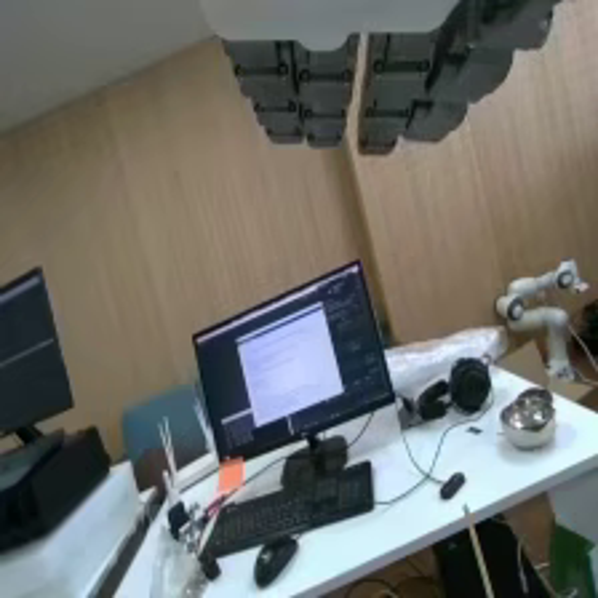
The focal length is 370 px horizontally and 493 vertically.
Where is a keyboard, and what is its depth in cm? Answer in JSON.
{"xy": [294, 511], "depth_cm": 89.7}
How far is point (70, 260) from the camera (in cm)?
265.4
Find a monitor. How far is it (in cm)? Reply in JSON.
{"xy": [286, 361], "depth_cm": 107.5}
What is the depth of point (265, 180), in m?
2.690
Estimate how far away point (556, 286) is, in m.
2.500
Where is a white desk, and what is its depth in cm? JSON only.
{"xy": [388, 527], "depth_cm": 75.0}
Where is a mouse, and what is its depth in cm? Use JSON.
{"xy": [276, 561], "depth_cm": 75.6}
